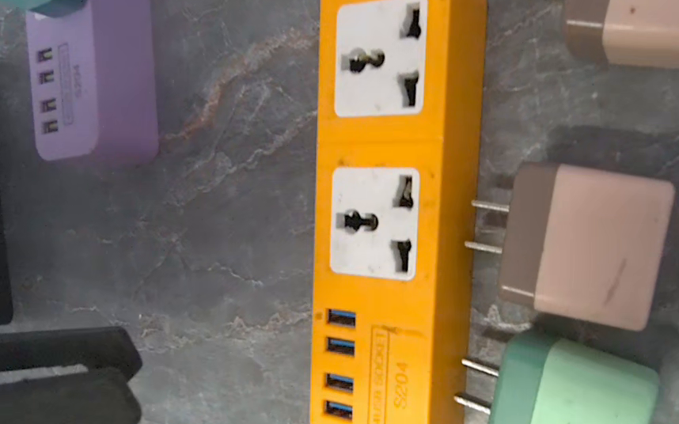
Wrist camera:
- the green plug near 567,421 depth value (inches): 6
- distance from camera to the purple strip near 94,39 (inches): 11
- the spot at pixel 434,389 or the spot at pixel 271,212 in front: spot at pixel 434,389
- proximity winner the spot at pixel 121,303 vs the spot at pixel 51,3: spot at pixel 51,3
- the spot at pixel 478,333 camera range (inches): 7
